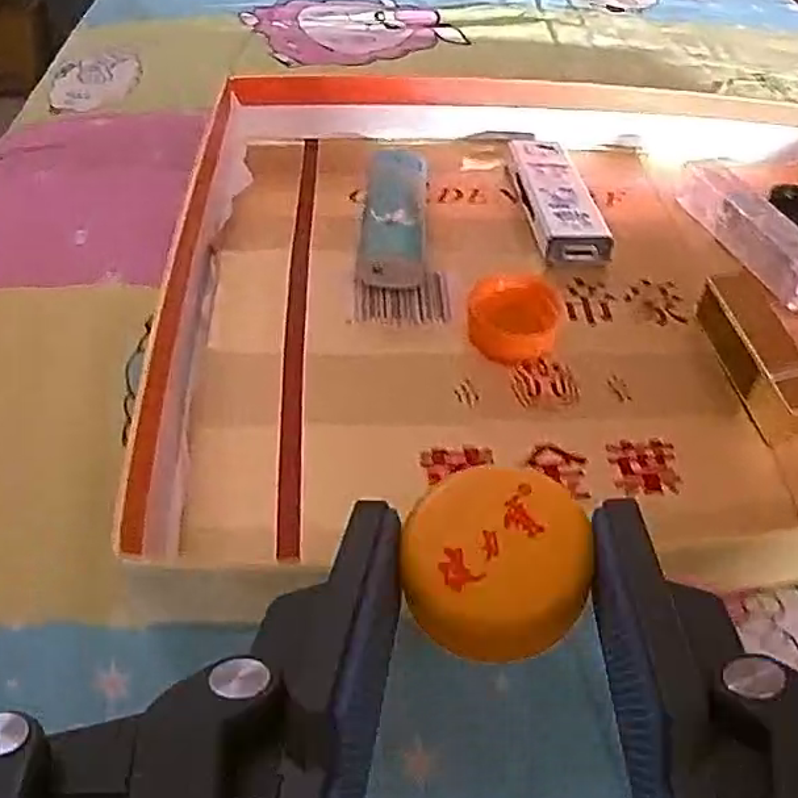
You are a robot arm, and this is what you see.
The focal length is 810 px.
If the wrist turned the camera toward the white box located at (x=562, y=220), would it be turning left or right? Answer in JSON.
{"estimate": "right"}

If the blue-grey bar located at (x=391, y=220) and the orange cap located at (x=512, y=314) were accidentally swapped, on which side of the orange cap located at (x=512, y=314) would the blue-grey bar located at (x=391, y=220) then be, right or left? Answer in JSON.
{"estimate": "right"}

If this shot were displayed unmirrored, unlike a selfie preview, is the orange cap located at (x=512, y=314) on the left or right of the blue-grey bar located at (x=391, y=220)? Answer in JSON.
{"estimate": "right"}

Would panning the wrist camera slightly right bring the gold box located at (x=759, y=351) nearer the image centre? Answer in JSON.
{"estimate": "yes"}

